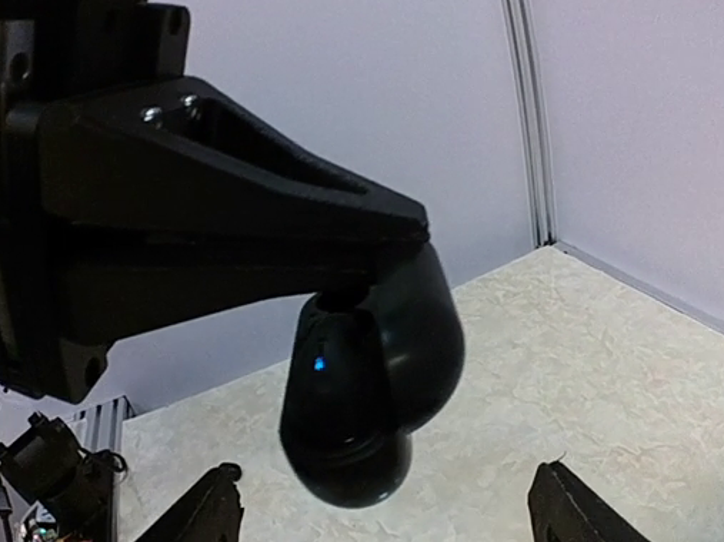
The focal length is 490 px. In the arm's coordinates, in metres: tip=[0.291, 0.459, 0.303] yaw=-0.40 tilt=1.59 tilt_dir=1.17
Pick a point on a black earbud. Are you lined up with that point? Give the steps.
Black earbud: at (374, 370)
Going straight down, the gripper lands at: (384, 494)
Error right in the picture ≈ 0.006 m, after correcting for the viewing angle (in raw pixels, the point is left of the landing spot)
Error up in the picture ≈ 0.001 m
Picture right, in the arm's axes = (cos(yaw), sin(yaw)) = (cos(-0.40), sin(-0.40)) = (0.921, -0.389)
Picture up, in the arm's axes = (-sin(yaw), cos(yaw)) = (0.389, 0.921)
Move = error right × picture right + error up × picture up = 0.006 × (0.921, -0.389) + 0.001 × (0.389, 0.921) = (0.006, -0.001) m
Goal = tip + move = (0.291, 0.459) + (0.006, -0.001) = (0.297, 0.458) m
Distance to move = √(0.006² + (-0.001)²) = 0.006 m
Lined up (within 0.02 m)? 0.006 < 0.02, so yes
